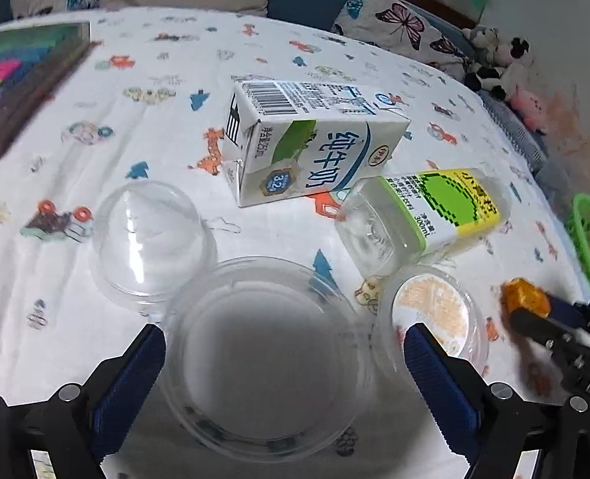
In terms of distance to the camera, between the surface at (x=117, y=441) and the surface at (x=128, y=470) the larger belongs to the surface at (x=128, y=470).
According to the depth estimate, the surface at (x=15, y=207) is 0.142 metres from the camera.
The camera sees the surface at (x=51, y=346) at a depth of 0.110 metres.
